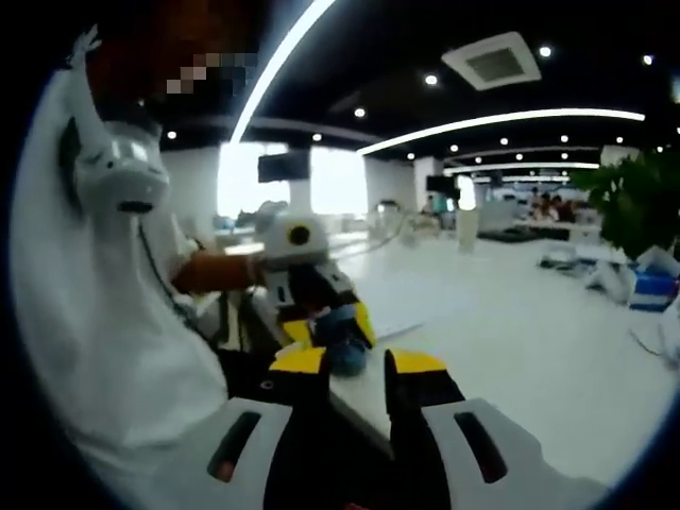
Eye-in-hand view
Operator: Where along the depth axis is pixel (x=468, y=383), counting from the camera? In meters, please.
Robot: 0.137 meters
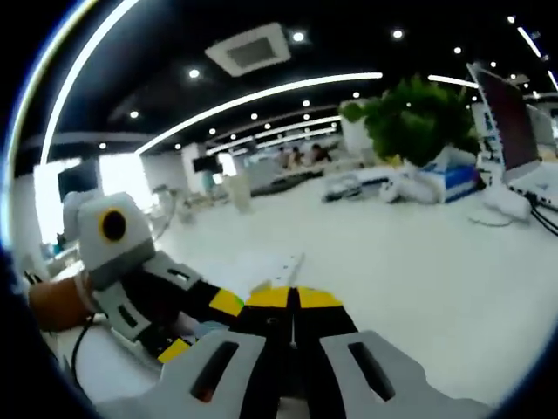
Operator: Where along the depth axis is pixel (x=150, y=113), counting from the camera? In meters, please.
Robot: 2.894 meters
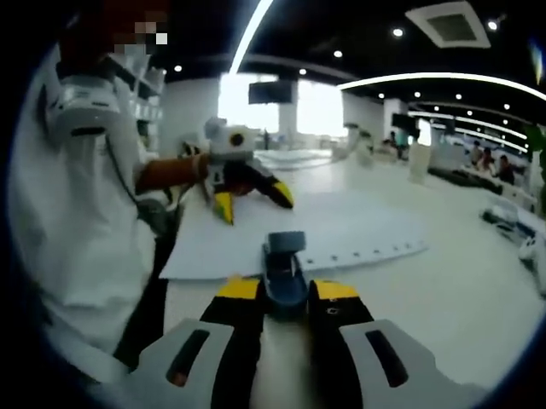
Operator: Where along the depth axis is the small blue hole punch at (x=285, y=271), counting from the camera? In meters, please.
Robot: 0.116 meters
